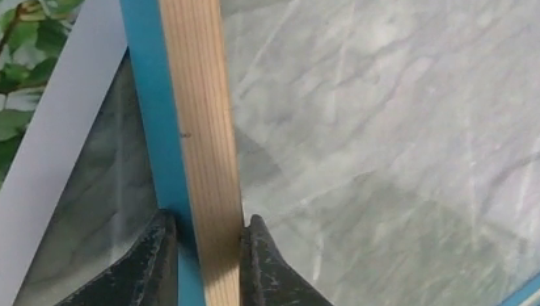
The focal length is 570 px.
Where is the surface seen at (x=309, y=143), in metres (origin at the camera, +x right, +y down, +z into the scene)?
(0.013, -0.003, 0.185)

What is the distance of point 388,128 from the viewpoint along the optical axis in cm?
20.8

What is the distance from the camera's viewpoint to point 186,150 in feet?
0.427

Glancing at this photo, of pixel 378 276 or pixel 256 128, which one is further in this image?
pixel 378 276

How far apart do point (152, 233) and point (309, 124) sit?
0.076 m

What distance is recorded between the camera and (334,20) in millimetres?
175

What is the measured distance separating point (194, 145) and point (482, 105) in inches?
6.11

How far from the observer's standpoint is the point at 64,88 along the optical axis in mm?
126

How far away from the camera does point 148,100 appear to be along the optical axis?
0.442 ft

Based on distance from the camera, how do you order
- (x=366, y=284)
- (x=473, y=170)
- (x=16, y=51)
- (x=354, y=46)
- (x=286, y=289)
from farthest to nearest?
(x=473, y=170)
(x=366, y=284)
(x=354, y=46)
(x=16, y=51)
(x=286, y=289)

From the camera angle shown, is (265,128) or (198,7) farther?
(265,128)

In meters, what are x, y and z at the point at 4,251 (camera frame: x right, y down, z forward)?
(-0.063, 0.023, 0.130)

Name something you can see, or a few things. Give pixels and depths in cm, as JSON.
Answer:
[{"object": "wood-and-blue rail", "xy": [189, 75], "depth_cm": 12.4}]

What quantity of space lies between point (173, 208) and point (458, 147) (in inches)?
5.58

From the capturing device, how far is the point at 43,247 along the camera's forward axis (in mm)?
138

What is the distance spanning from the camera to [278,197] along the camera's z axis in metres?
0.184

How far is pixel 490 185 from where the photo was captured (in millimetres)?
269

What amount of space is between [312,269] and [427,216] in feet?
0.213
